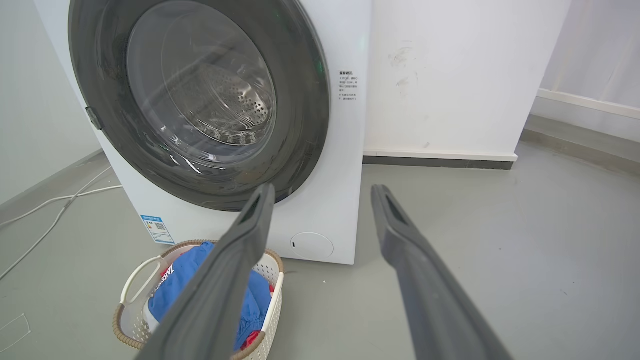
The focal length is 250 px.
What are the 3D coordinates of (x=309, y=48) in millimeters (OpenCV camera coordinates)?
(-13, -181, 346)

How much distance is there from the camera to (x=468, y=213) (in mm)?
869

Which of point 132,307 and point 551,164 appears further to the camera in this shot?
point 551,164

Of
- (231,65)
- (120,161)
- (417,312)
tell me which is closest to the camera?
(417,312)

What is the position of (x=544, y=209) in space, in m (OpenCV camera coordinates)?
(0.816, 0.118, 0.862)

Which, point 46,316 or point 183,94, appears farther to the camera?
point 46,316

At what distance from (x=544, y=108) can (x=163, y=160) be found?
1.94m

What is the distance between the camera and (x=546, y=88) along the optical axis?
1.36 meters

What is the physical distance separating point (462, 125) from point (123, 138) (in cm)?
113.4

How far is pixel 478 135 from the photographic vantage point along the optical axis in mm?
1030

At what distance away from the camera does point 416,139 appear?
1071mm

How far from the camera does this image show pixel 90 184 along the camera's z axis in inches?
44.14

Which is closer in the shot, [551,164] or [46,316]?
[46,316]

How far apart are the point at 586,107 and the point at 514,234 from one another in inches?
44.05

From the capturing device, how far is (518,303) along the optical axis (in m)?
0.59

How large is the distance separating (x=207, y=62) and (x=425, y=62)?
784 millimetres

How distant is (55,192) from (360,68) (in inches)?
56.93

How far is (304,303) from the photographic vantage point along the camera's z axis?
621 millimetres

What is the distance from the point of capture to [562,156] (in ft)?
3.79

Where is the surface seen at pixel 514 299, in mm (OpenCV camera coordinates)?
(495, 310, 603)

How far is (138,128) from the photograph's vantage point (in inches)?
20.13

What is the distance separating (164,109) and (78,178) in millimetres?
1049

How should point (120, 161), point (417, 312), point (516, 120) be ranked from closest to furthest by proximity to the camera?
point (417, 312) → point (120, 161) → point (516, 120)
